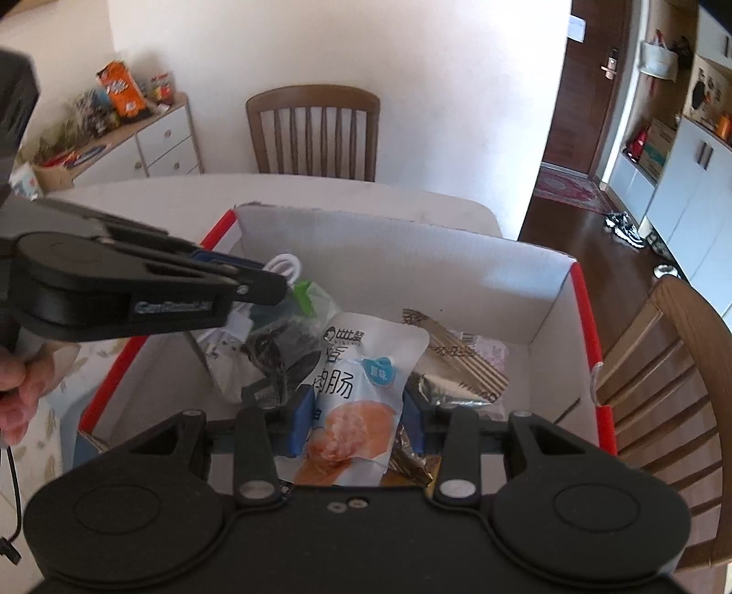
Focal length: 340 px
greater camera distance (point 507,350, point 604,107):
point 604,107
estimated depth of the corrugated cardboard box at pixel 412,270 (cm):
27.0
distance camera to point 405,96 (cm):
92.1
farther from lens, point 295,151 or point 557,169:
point 557,169
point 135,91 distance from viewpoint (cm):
77.1
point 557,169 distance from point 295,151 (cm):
234.0
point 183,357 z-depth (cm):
22.4
